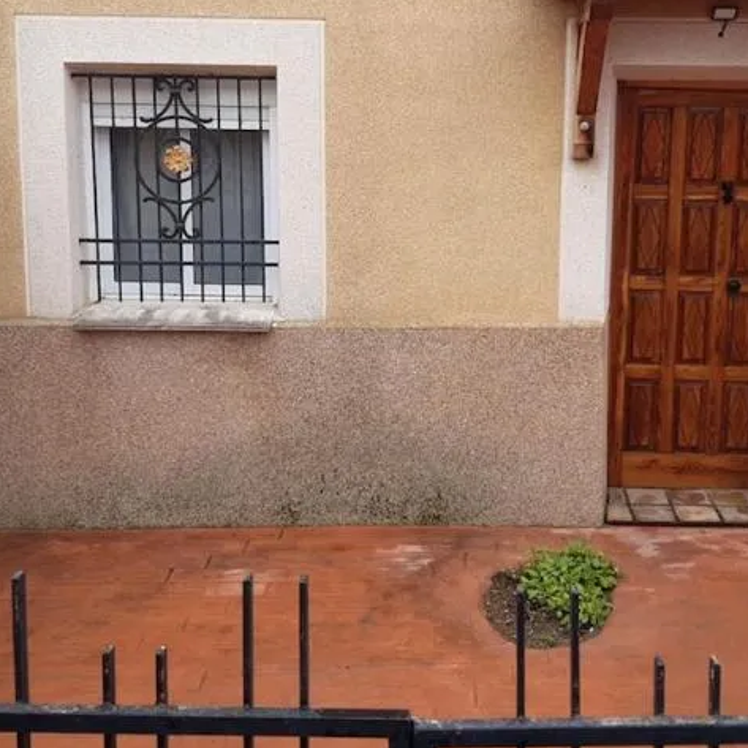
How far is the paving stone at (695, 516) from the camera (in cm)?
518.8
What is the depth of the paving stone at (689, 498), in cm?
542.2
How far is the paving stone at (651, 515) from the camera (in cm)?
521.1
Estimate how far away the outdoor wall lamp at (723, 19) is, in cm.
468.0
